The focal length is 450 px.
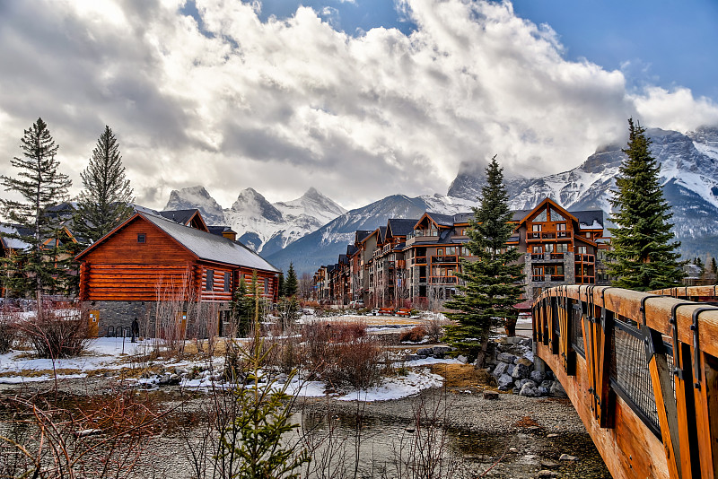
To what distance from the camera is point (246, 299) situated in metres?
28.1

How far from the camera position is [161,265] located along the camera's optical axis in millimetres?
26500

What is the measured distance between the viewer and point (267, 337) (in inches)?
769

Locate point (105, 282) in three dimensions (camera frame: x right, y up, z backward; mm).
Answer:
(-15315, -2575, -26984)

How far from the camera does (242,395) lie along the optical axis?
14.4 feet

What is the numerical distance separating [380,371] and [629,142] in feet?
61.4

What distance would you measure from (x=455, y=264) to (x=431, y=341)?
1314 inches

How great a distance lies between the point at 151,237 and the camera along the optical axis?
1053 inches

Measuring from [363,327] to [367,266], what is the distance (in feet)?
171

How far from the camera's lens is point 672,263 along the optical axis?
2167cm

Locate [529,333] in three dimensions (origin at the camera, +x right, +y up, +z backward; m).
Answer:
(10.90, -5.98, -28.48)

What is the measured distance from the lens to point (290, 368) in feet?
56.6

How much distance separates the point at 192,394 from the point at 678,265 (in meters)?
23.1

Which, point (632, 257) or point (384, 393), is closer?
point (384, 393)

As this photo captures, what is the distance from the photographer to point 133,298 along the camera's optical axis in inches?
1055

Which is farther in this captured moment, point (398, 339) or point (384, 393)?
point (398, 339)

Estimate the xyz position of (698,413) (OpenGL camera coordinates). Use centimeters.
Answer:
(200, -102, -263)

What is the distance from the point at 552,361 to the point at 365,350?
6918 mm

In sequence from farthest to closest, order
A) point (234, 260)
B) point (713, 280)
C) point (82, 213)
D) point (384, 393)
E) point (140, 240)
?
point (713, 280) → point (82, 213) → point (234, 260) → point (140, 240) → point (384, 393)

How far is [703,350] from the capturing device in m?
2.49

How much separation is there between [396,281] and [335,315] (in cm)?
1952

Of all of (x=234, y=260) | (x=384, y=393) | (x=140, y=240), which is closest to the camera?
(x=384, y=393)

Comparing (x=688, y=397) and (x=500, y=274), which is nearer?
(x=688, y=397)
